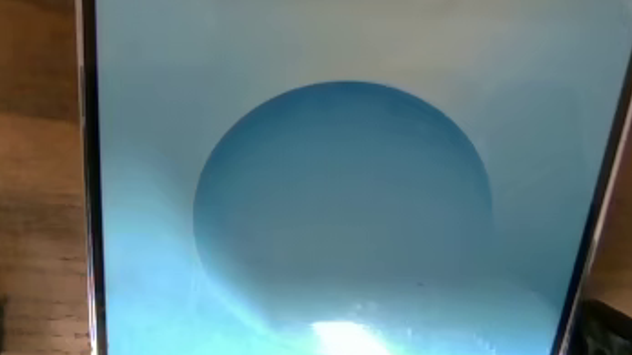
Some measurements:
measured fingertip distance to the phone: 0.03 m
